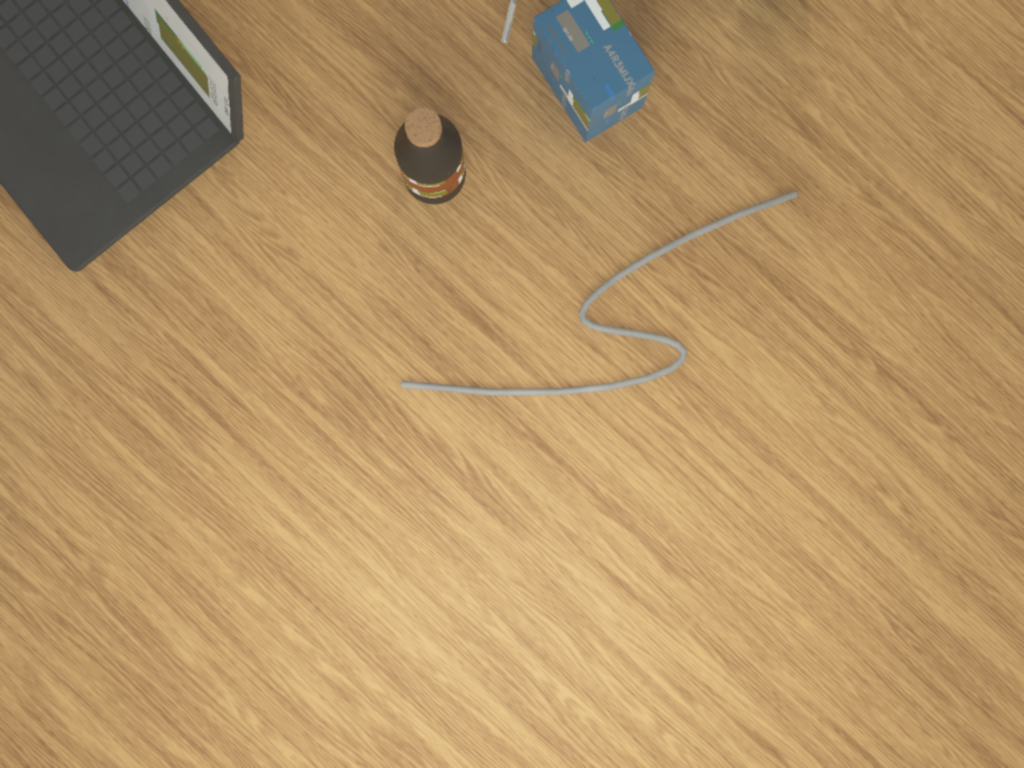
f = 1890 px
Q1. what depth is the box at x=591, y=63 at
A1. Approximately 1.65 meters.

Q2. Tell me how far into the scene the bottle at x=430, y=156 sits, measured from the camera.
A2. Approximately 1.63 meters.

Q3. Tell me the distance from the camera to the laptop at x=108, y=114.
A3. Approximately 1.79 meters.

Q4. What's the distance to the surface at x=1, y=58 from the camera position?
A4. Approximately 1.80 meters.

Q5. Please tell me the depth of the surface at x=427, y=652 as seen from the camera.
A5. Approximately 1.78 meters.

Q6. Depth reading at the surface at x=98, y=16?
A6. Approximately 1.80 meters.

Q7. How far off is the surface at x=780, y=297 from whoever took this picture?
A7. Approximately 1.80 meters.

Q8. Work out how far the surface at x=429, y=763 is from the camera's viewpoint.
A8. Approximately 1.77 meters.

